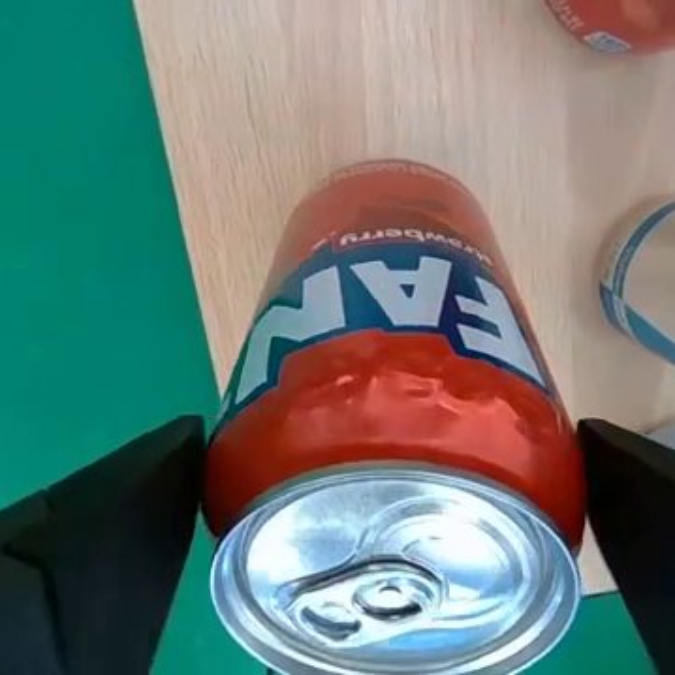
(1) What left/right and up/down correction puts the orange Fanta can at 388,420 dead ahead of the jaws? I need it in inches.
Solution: 0.1 in left; 0.8 in up
